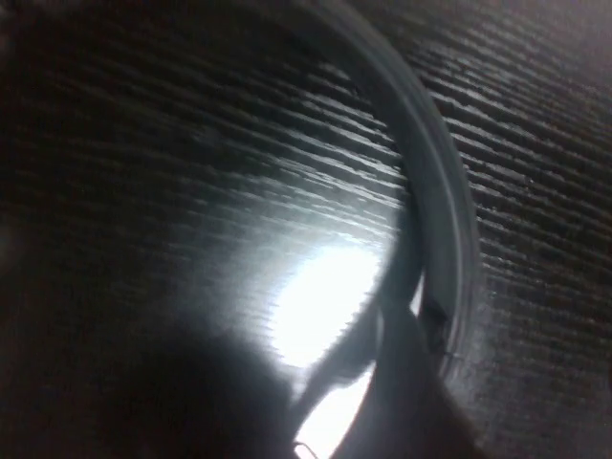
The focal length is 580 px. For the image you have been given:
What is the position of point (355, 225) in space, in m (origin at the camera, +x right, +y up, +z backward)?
(0.009, 0.002, -0.088)

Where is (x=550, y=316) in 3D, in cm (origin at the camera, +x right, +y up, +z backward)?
(4.0, -1.3, -9.3)

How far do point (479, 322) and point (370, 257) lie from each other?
0.020m

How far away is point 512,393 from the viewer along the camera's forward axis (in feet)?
0.263

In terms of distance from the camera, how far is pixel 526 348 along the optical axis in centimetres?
9.3

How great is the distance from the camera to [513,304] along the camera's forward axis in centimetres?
9.2

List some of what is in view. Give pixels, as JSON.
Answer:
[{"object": "headband", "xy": [442, 220]}]

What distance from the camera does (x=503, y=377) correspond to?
0.291 feet

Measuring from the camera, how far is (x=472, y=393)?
0.297 ft

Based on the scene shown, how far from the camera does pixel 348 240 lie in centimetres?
8.8

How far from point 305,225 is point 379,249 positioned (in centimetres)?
1.2

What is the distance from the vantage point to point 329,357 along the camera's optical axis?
0.090 meters

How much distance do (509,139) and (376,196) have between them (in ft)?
0.073

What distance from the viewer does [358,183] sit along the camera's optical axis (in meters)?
0.087
